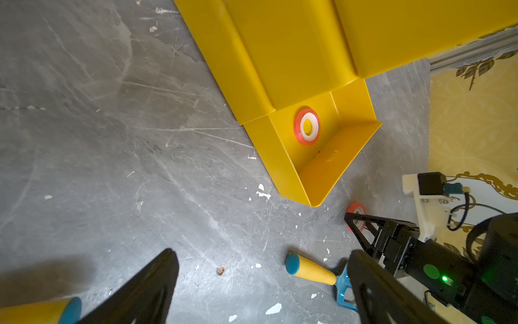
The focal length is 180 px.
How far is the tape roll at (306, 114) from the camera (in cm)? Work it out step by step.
Real size ≈ 5.3 cm
Edges: (307, 108), (307, 144)
Size in the image = 144 - 108 = 36 px
Depth = focal length × real size / size in the image = 180 × 5.3 / 36 = 26.5 cm
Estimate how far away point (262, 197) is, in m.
0.246
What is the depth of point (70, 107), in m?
0.150
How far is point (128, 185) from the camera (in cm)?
16.9
